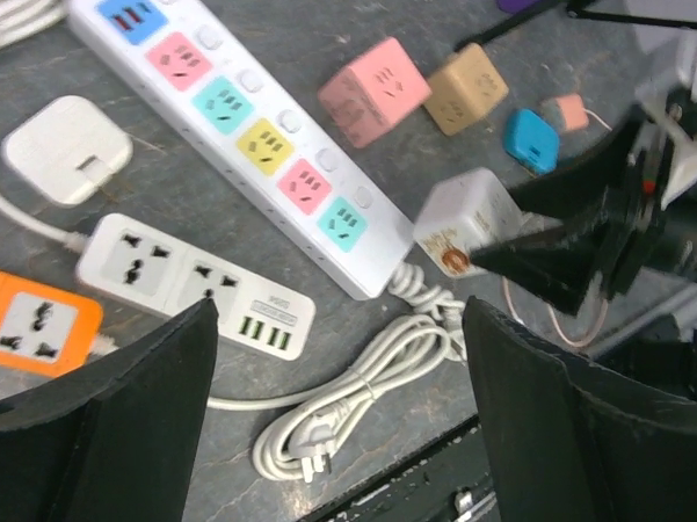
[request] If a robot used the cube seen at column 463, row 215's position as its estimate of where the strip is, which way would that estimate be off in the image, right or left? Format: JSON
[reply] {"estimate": "right"}
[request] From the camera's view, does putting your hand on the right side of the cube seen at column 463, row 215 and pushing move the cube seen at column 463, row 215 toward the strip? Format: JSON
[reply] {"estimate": "yes"}
